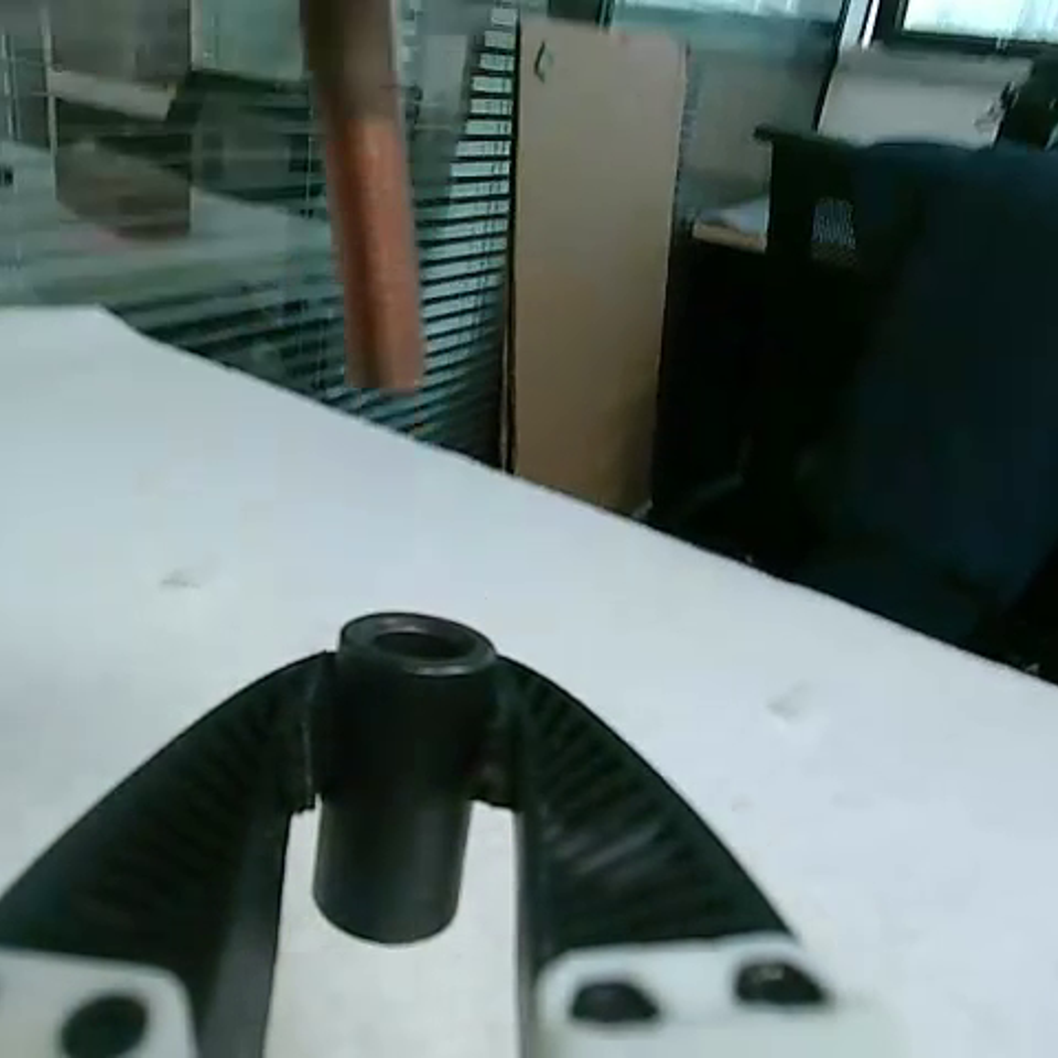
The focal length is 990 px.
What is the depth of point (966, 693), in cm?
39.6
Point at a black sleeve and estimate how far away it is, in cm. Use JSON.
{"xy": [404, 761], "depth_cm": 11.9}
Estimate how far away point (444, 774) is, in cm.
12.1
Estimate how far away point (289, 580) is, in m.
0.42
